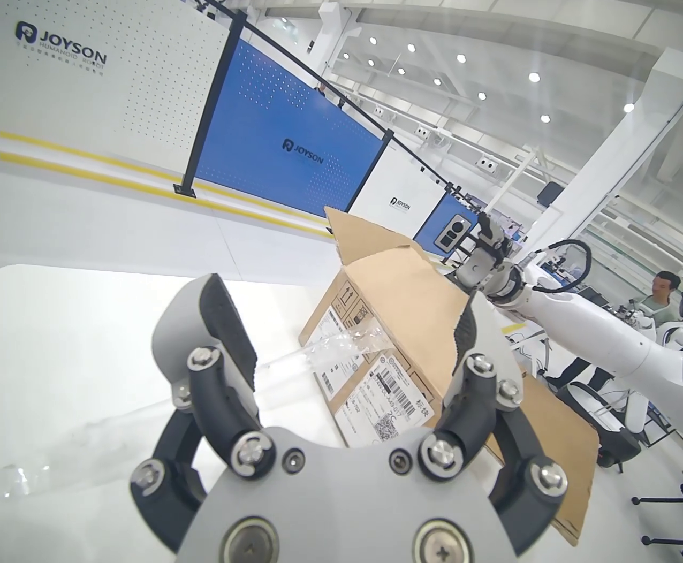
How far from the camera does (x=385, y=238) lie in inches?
19.87

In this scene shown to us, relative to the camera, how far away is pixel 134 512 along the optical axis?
0.193 m

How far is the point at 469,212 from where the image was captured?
13.223 feet

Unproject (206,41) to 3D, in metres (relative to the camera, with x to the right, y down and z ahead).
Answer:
(-0.778, -1.377, 1.385)

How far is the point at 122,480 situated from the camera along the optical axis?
20.4 centimetres

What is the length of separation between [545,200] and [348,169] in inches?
245.77

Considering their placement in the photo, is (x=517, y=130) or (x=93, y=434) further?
(x=517, y=130)

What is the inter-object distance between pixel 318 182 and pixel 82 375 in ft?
7.717

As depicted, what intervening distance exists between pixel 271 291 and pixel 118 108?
177.6 cm

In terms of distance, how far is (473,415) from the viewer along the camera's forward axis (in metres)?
0.068

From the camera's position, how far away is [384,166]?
8.553 ft

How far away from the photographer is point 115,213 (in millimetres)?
1323

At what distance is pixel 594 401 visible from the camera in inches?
80.12

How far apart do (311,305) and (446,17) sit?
9589mm

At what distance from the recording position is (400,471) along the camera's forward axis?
6.0cm

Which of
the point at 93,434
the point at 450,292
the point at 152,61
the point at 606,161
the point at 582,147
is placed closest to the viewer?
the point at 93,434

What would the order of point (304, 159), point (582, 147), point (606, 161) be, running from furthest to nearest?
point (582, 147) → point (606, 161) → point (304, 159)

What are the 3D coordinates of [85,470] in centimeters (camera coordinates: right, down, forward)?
(-21.3, 15.7, 19.6)

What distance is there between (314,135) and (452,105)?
7.442 m

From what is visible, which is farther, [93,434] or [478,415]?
[93,434]

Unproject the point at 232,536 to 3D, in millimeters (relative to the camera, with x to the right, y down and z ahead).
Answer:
(-23, 53, 50)

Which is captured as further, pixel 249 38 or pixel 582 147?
pixel 582 147

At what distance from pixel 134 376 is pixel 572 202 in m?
7.500
